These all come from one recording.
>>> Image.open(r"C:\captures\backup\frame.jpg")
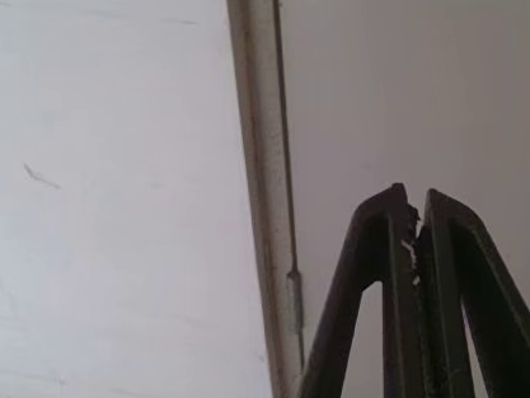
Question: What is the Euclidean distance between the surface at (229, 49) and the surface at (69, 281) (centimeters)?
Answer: 39.8 cm

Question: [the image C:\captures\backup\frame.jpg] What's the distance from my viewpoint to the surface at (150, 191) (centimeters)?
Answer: 84.1 cm

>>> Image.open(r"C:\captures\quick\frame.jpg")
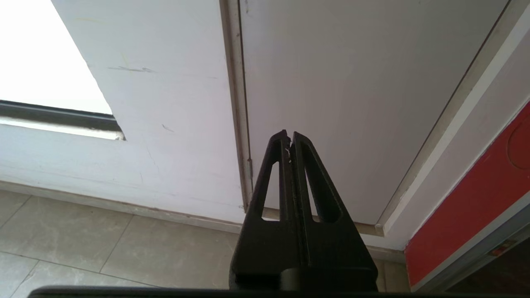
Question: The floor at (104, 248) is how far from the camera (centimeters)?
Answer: 117.7 cm

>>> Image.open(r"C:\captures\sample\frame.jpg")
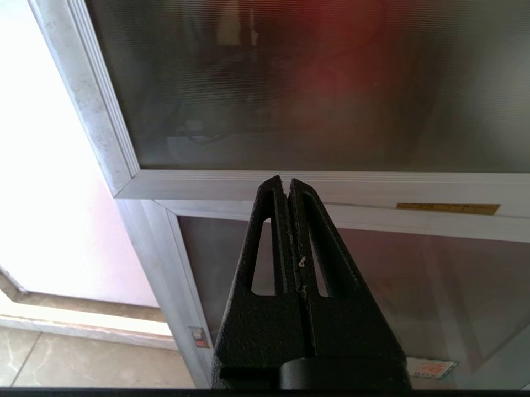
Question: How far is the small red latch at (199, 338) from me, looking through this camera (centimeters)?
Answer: 61.0 cm

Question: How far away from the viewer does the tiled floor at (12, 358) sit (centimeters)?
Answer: 113.0 cm

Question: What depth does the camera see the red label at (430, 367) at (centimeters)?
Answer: 60.3 cm

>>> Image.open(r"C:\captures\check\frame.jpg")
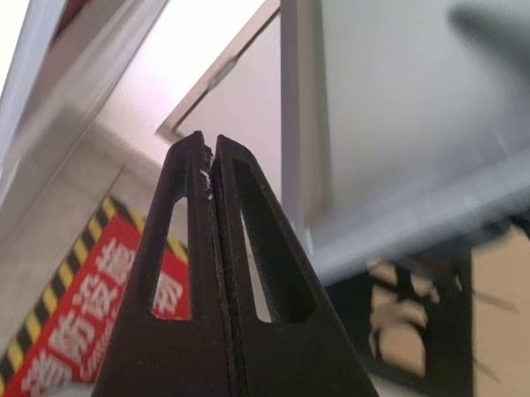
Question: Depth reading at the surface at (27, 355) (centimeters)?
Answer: 121.3 cm

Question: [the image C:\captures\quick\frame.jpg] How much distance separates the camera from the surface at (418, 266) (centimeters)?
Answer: 89.8 cm

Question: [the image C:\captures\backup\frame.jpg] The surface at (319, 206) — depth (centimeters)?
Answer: 84.3 cm

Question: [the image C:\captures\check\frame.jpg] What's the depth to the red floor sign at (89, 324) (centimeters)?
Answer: 134.3 cm

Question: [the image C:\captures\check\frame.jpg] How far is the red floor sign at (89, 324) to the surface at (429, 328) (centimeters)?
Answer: 102.7 cm

